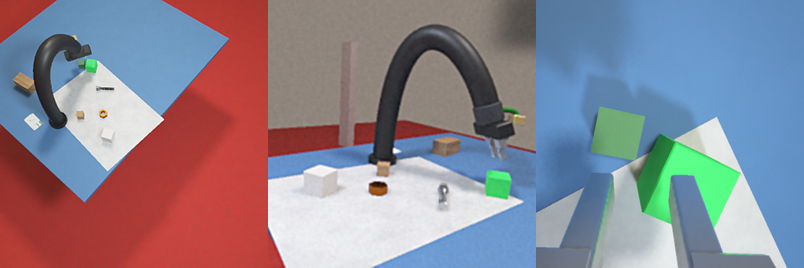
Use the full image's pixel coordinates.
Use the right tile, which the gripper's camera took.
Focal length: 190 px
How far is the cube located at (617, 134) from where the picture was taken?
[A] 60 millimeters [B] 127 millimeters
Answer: [B] 127 millimeters
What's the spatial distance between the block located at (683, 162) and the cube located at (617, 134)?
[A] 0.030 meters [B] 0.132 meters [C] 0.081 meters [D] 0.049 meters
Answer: [D] 0.049 meters
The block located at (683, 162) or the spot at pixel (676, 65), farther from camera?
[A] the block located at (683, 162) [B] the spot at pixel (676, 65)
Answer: [B] the spot at pixel (676, 65)
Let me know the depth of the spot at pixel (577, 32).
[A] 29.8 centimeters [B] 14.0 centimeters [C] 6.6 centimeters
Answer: [B] 14.0 centimeters
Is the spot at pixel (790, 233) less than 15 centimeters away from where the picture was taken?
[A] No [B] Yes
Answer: [A] No
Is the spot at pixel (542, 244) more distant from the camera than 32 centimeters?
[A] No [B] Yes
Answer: [A] No
